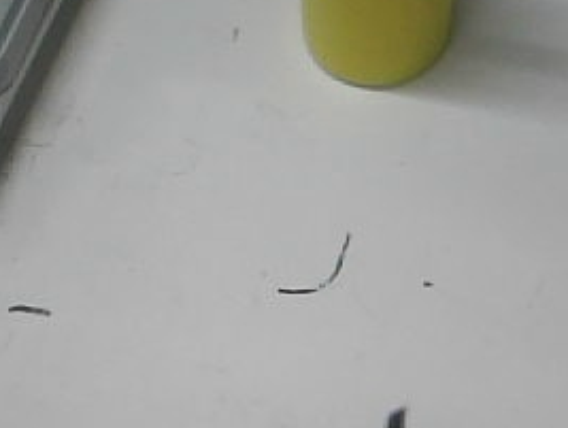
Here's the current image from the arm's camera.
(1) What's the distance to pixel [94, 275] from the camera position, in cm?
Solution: The camera is 40.3 centimetres from pixel [94, 275].
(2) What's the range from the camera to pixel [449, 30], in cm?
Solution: Somewhere near 45.5 centimetres.
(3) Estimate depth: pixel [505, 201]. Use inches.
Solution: It's about 16.2 inches away.
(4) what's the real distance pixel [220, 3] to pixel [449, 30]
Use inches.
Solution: That's roughly 4.0 inches.
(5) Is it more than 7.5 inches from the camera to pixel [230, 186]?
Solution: yes
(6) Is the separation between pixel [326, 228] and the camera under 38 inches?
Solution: yes
